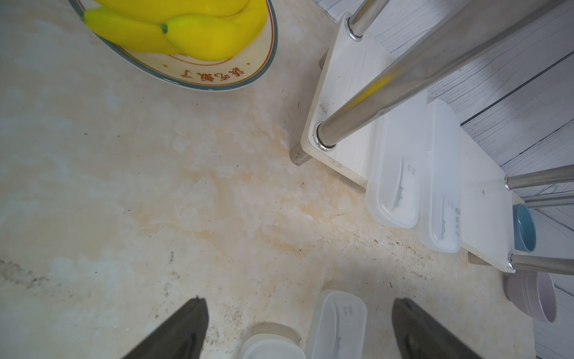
* **forward distance from the gripper tips along the tool axis to the plate at [230, 74]:** 7.7 inches
* **Up/down to aim the gripper at the plate at [230, 74] (camera frame):** up
* **fingertip-to-banana at [154, 11] distance:** 8.5 inches
* **left or right from the jaws to the plate at [230, 74]:** left
